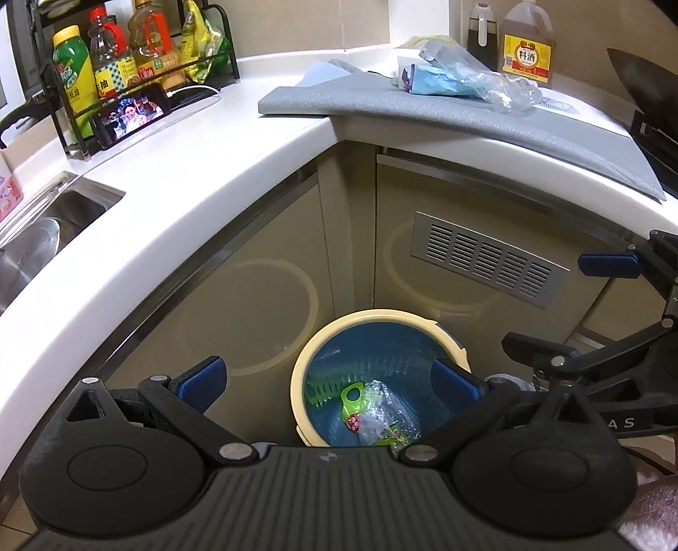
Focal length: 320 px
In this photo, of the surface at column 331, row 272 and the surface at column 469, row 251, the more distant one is the surface at column 331, row 272.
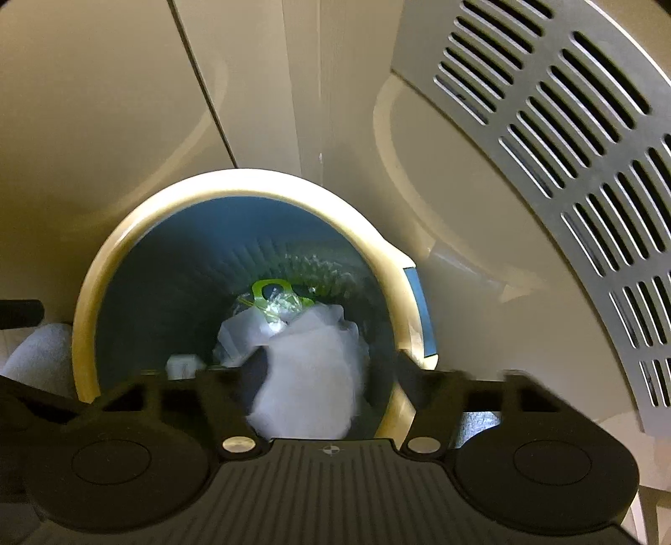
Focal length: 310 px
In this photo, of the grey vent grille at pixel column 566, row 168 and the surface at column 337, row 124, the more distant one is the surface at column 337, row 124.
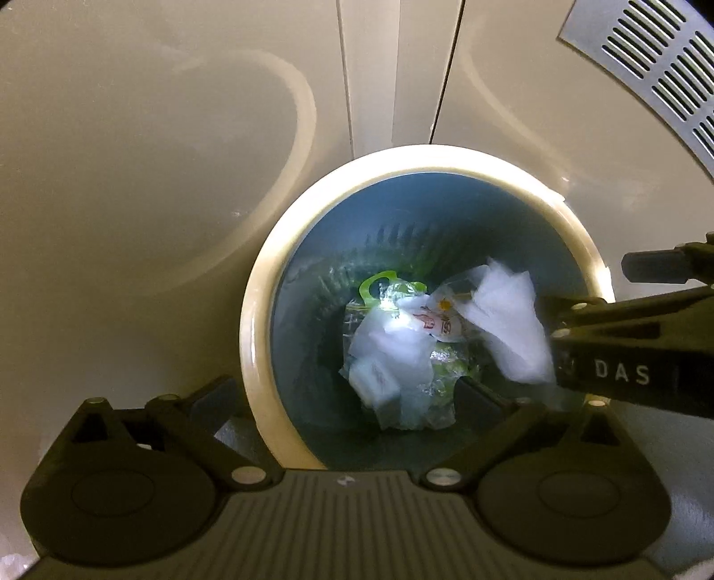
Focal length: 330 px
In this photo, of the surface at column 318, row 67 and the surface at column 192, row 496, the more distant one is the surface at column 318, row 67.
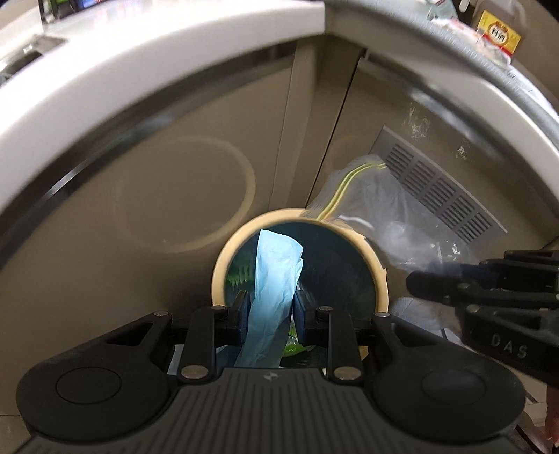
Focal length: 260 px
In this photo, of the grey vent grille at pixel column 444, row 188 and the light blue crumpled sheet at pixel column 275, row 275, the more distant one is the grey vent grille.
